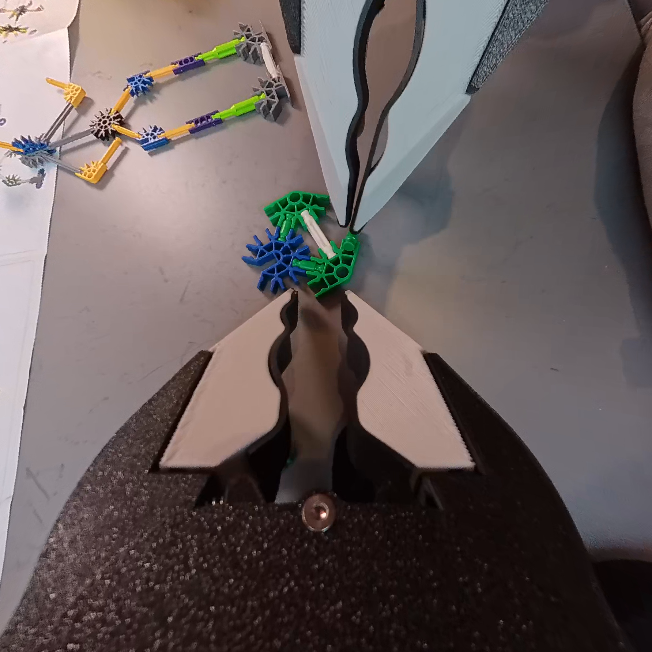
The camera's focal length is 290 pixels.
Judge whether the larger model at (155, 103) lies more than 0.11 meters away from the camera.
Yep
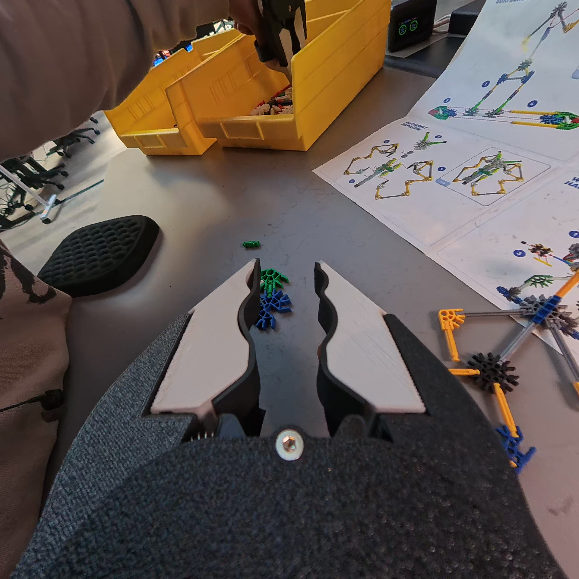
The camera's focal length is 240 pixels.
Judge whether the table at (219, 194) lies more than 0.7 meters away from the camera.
Nope
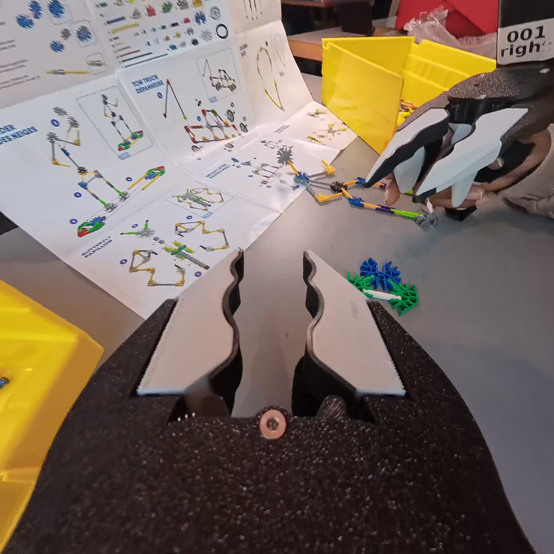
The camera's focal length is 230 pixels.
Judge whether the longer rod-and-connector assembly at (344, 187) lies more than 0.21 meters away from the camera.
Yep
